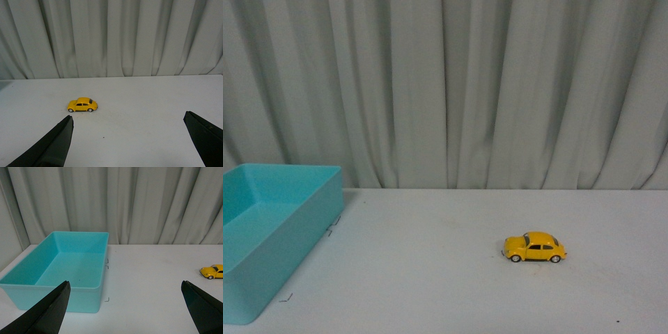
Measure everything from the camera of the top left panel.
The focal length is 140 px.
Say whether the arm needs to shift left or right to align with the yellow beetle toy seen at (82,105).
left
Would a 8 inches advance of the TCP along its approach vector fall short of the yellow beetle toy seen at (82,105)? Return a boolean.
true
